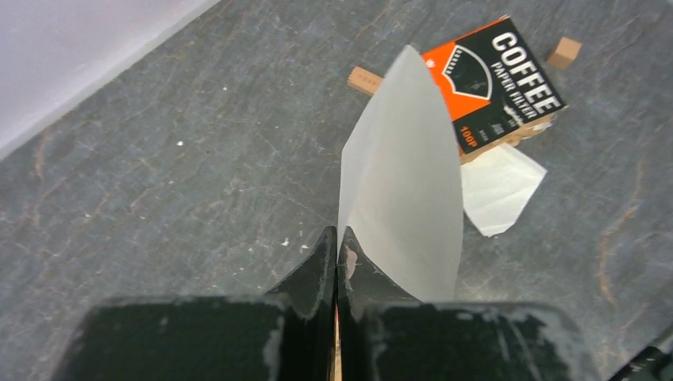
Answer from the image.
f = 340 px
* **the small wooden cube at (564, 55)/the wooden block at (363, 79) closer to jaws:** the wooden block
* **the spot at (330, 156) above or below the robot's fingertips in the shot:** above
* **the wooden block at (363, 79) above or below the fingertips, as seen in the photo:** above
